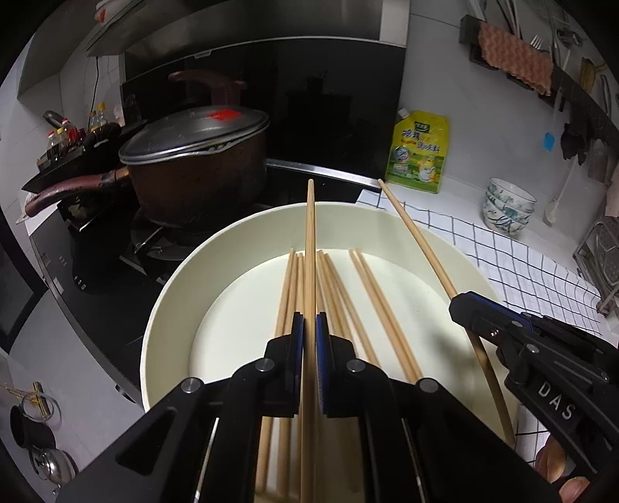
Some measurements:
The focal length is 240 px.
Looking through the camera, the lidded dark pot at (193, 155) is about one hundred seventy-eight millimetres away.
Seen from the camera, the white bowl at (174, 281) lies at a depth of one hundred sixty-one millimetres.
In the comparison between the spot at pixel (324, 332) and the yellow pouch at (419, 151), the closer to the camera is the spot at pixel (324, 332).
Measured from the camera, the spot at pixel (277, 356) is eighty-seven millimetres away.
Measured from the camera, the spot at pixel (158, 221) is two hundred thirty-one millimetres away.
